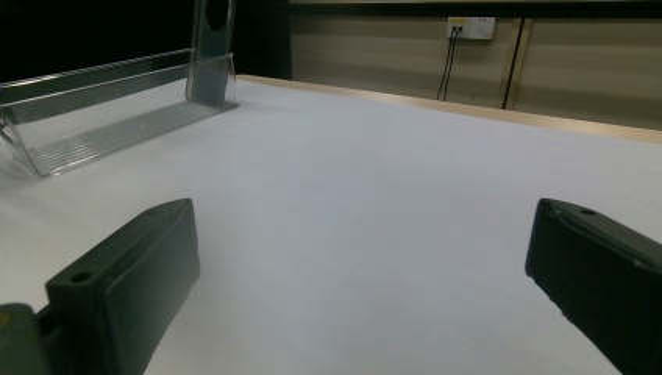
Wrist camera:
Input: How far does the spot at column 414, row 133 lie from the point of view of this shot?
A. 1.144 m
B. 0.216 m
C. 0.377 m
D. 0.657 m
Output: C
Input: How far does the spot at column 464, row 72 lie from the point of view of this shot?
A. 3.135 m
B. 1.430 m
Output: B
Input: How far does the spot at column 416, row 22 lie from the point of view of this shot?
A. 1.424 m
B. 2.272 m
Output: A
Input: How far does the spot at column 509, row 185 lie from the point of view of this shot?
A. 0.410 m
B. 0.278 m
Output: B
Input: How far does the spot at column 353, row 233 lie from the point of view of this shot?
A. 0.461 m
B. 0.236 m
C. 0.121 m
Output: B
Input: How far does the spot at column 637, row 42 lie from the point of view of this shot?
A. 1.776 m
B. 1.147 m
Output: B
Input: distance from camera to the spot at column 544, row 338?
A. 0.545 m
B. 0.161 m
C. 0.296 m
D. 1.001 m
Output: B
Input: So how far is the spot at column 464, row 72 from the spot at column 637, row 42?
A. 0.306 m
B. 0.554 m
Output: B
